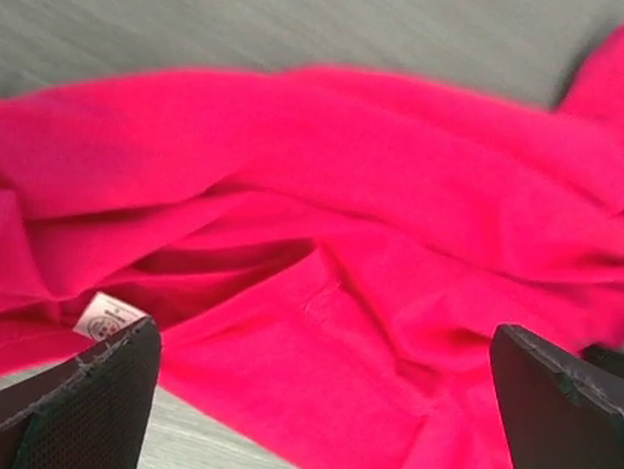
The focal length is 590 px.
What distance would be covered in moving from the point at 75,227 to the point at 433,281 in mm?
184

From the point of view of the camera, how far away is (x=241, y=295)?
0.29 m

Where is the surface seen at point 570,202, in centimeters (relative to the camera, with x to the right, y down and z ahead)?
(15.2, -1.9, 33.9)

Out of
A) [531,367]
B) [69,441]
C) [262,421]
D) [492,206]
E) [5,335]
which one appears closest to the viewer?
[69,441]

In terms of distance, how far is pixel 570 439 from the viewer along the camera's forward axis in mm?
100

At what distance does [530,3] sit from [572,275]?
173 mm

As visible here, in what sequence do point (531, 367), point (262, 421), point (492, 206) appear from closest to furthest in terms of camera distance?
1. point (531, 367)
2. point (262, 421)
3. point (492, 206)

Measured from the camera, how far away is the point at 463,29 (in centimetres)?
35.7

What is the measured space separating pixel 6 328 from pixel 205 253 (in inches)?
3.69

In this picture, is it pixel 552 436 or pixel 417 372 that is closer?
pixel 552 436

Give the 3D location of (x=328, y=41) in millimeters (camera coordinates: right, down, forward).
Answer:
(10, -107, 332)

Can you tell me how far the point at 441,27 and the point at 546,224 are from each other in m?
0.13

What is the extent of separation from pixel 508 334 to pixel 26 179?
214 mm

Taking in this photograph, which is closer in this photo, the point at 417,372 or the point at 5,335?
the point at 5,335

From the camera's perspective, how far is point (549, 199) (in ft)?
1.11

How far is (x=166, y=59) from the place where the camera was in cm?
30.7

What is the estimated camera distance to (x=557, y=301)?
1.155 feet

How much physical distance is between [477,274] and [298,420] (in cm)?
13.0

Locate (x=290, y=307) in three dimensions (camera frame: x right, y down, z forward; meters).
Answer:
(-0.010, 0.038, 0.304)

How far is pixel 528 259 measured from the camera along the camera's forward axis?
34.7cm

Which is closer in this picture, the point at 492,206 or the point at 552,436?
the point at 552,436

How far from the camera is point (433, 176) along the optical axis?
0.33 metres

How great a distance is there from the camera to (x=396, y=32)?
0.34 metres
